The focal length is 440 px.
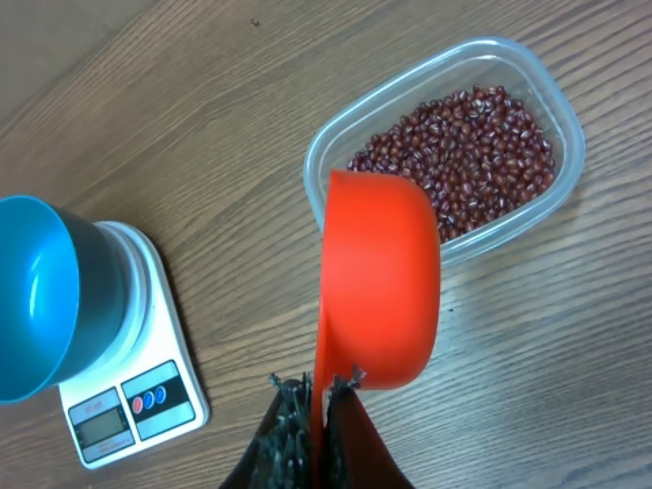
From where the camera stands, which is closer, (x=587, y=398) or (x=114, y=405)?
(x=587, y=398)

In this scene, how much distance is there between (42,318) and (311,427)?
446mm

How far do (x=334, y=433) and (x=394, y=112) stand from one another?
0.855ft

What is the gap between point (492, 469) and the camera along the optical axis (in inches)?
11.66

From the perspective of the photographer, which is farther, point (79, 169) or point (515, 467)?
point (79, 169)

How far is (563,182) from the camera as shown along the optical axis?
0.771 feet

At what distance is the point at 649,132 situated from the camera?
283 millimetres

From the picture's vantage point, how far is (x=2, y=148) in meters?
0.555

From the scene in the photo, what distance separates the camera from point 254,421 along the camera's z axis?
37.0 centimetres

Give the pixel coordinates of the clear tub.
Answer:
(572, 136)

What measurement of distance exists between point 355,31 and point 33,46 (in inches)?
14.43

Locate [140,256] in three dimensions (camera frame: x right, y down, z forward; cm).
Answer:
(-17.0, 1.1, 40.4)

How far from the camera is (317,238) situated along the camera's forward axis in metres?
0.366

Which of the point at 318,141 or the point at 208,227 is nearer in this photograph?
the point at 318,141

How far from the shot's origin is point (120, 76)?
1.587 feet

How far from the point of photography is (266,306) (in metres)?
0.378

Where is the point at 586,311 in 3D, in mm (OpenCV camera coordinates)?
(170, 44, 285)

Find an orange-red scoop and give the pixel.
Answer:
(381,277)

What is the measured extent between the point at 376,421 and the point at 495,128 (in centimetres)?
22.4
